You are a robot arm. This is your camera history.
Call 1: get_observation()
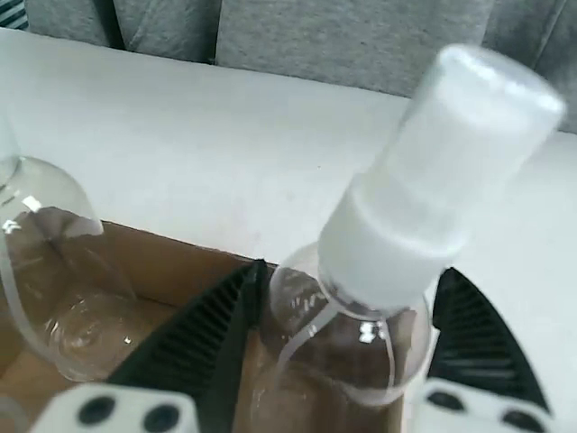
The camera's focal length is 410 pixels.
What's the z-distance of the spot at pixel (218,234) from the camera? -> 239mm
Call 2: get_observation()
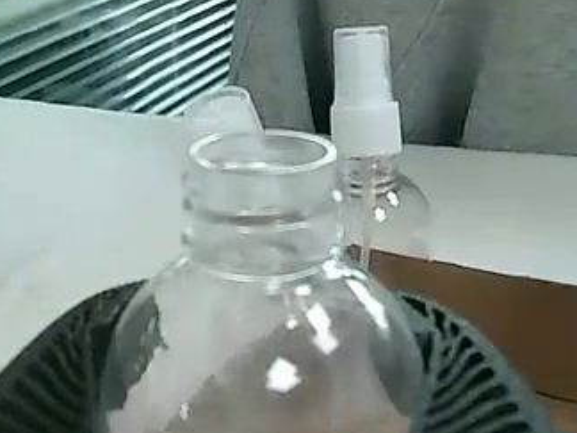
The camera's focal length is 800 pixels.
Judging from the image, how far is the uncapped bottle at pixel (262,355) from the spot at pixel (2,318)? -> 382mm
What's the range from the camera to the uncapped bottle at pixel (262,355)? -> 102mm
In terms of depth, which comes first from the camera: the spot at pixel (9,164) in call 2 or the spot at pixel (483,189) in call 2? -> the spot at pixel (483,189) in call 2
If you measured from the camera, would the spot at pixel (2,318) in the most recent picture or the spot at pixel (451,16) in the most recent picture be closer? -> the spot at pixel (2,318) in the most recent picture
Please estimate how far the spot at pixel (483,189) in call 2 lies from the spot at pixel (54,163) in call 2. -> 325mm
